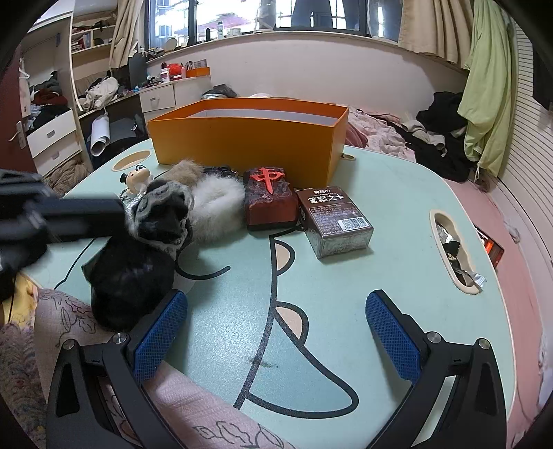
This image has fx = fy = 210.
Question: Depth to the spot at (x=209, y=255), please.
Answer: 5.6 inches

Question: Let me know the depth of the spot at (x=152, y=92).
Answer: 41.0 inches

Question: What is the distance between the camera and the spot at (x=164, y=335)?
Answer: 3.2 inches

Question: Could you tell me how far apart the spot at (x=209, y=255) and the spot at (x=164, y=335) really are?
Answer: 2.7 inches

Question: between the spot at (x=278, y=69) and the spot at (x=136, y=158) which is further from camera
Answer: the spot at (x=278, y=69)

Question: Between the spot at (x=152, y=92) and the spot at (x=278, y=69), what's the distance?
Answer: 33.6 inches

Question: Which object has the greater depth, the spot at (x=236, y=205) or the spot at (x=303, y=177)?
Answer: the spot at (x=303, y=177)

